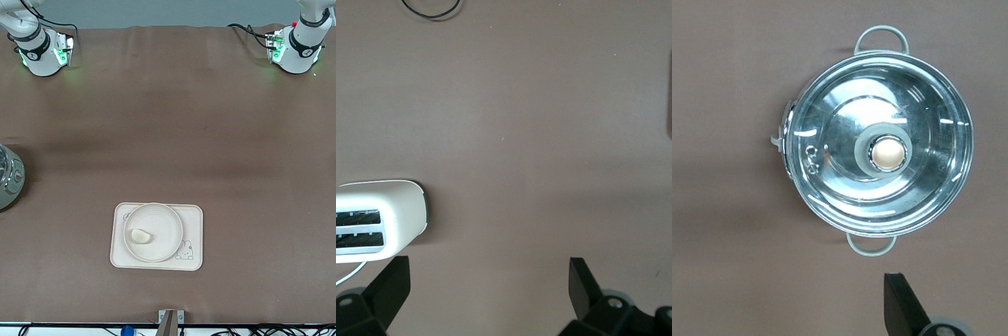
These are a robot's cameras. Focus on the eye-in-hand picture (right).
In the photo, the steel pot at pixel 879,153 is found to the right of the gripper.
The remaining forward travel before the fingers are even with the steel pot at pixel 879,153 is 0.26m.
